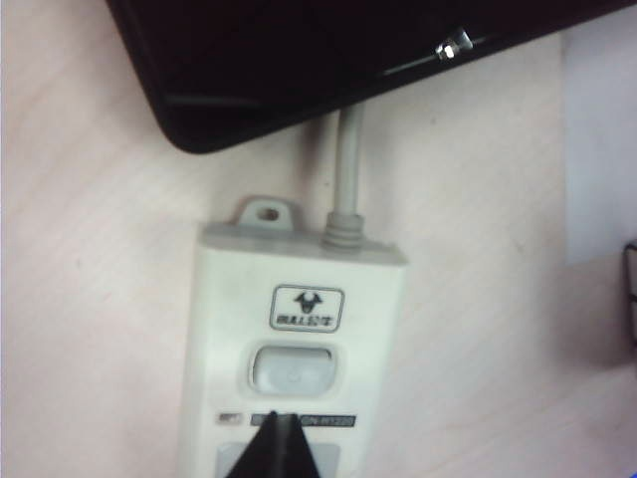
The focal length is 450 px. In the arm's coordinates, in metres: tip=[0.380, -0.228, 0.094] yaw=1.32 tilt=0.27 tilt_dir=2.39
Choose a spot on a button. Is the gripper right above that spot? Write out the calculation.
Button: pixel (293, 366)
Where the gripper would land: (279, 356)
Offset right in the picture ≈ 0.003 m
Offset up in the picture ≈ -0.004 m
Picture right, in the arm's axes = (cos(yaw), sin(yaw)) = (cos(1.32), sin(1.32)) = (0.248, 0.969)
Picture up, in the arm's axes = (-sin(yaw), cos(yaw)) = (-0.969, 0.248)
Move = offset right · picture right + offset up · picture up = 0.003 · (0.248, 0.969) + (-0.004) · (-0.969, 0.248) = (0.005, 0.002) m
Goal = tip + move = (0.380, -0.228) + (0.005, 0.002) = (0.385, -0.226) m
Distance to move = √(0.005² + 0.002²) = 0.005 m
Lined up (within 0.02 m)? 0.005 < 0.02, so yes
